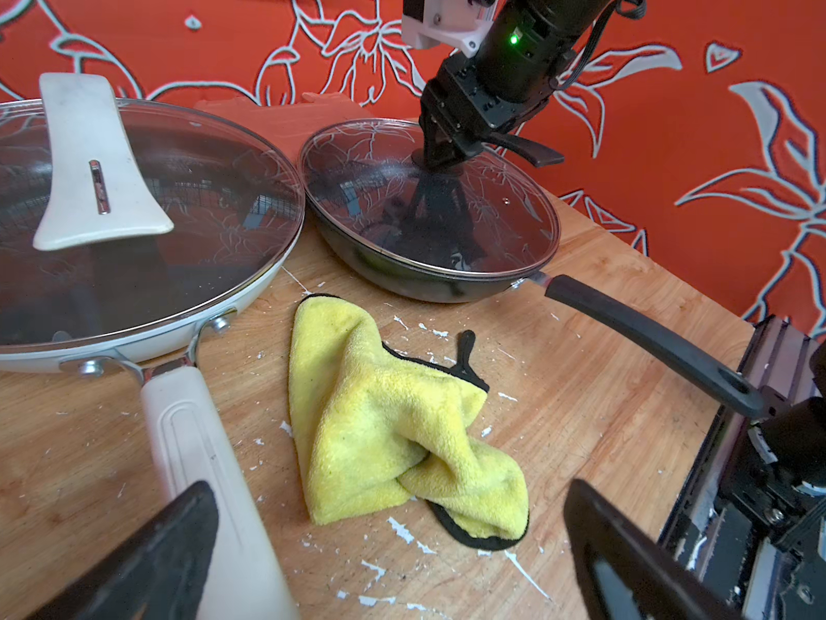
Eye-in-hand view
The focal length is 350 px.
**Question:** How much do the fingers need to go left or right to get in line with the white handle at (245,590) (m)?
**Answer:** 0.053m to the left

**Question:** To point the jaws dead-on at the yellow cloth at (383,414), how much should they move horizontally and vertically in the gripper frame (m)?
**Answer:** 0.002m to the left, then 0.069m down

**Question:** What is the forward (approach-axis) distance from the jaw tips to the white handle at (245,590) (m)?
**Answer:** approximately 0.007m

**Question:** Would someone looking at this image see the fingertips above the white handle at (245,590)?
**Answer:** yes

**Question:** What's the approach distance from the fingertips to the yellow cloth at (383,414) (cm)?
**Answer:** approximately 10.0cm

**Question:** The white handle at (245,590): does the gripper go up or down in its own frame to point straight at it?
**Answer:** down

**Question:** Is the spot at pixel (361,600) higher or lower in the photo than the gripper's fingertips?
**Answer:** lower

